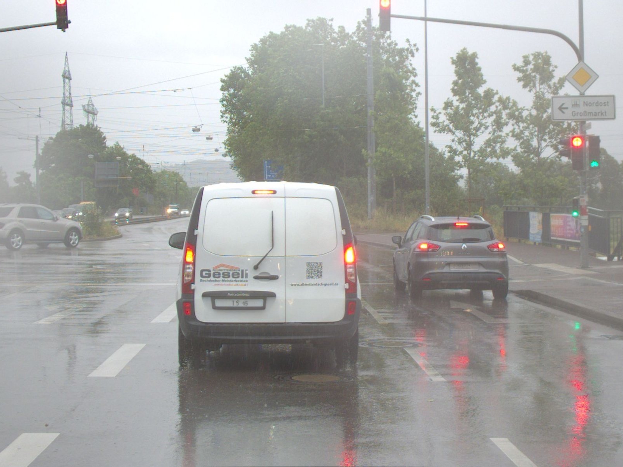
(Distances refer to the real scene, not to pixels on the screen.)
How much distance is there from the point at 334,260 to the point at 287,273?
0.45 metres

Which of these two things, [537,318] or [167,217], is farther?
[537,318]

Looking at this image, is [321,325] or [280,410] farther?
[321,325]

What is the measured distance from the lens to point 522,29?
31964mm

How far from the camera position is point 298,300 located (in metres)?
12.3

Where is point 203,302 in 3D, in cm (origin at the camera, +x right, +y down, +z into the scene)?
(-99, 63, 1220)

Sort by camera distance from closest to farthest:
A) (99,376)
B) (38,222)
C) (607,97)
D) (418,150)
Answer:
(99,376), (607,97), (38,222), (418,150)

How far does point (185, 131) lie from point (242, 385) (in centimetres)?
236

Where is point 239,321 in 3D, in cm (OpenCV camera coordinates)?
(-66, 80, 1227)

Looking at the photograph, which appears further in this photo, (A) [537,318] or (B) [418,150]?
(B) [418,150]

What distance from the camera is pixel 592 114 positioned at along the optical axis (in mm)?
31880

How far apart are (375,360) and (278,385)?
0.92 metres

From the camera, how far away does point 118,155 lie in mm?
12265

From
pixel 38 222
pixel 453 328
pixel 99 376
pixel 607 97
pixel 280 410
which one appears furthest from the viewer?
pixel 38 222

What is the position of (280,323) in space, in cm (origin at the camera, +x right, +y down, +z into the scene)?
(-29, 82, 1226)

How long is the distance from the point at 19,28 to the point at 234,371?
70.1 feet

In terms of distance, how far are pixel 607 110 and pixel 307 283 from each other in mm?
21095

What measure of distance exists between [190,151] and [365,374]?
2599 millimetres

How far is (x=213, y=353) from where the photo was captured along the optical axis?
41.3 feet

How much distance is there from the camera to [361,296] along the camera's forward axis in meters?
12.4

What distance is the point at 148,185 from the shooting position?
12.2 m

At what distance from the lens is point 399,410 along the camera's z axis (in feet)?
33.2

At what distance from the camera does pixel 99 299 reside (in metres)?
12.3
